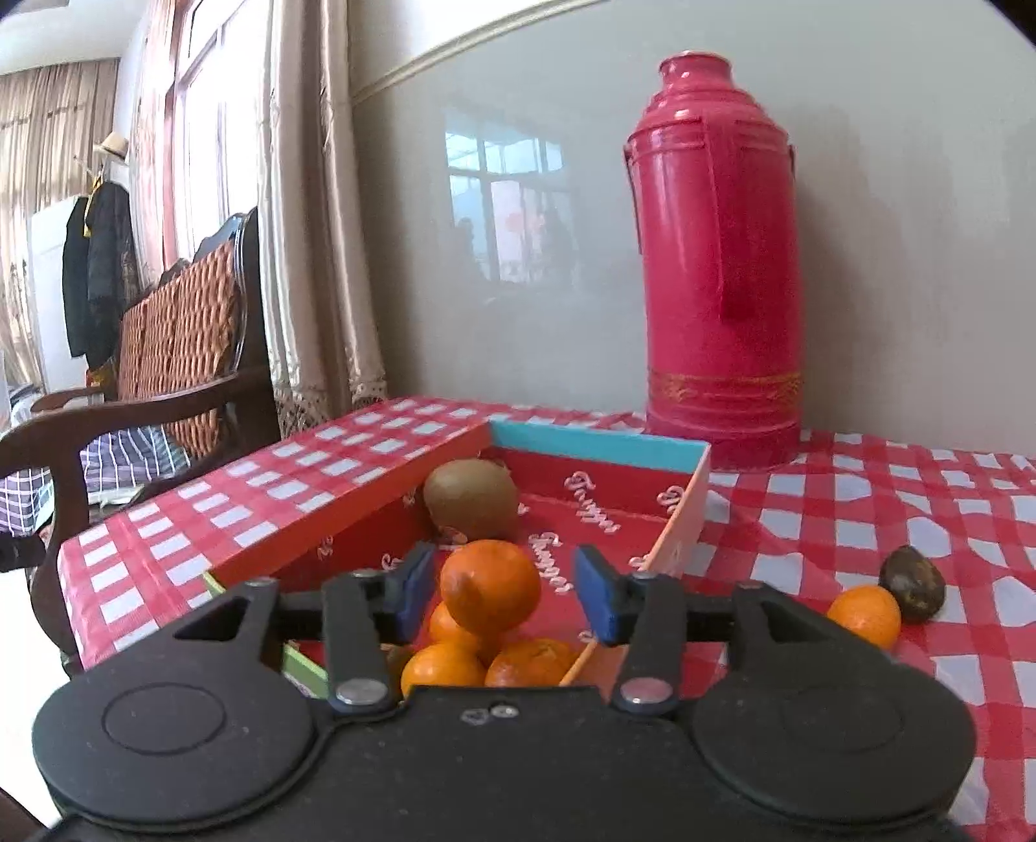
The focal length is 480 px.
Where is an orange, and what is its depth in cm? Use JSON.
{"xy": [491, 580], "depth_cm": 17.1}
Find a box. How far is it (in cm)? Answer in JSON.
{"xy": [627, 495], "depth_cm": 31.4}
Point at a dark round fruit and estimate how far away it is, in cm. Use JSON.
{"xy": [908, 577], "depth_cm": 16.8}
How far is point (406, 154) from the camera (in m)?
0.641
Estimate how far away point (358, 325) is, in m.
0.702
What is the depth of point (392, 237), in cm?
70.5
